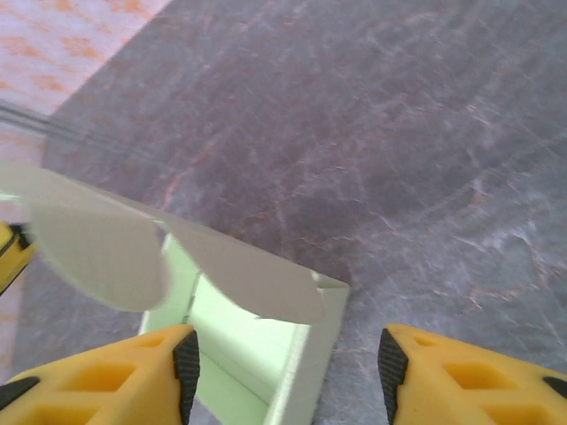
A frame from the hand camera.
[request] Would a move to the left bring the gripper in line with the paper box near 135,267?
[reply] Yes.
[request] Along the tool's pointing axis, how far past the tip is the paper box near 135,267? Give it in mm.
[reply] Roughly 12 millimetres.
